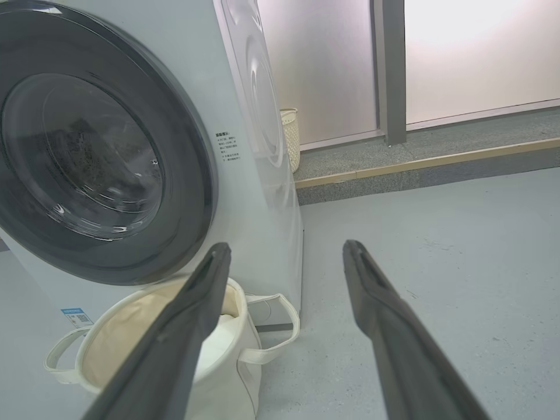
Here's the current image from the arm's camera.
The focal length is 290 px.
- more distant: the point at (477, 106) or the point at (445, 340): point at (477, 106)
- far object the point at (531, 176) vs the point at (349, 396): point at (531, 176)
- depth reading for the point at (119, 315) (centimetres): 58.1
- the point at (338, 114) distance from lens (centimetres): 138.6
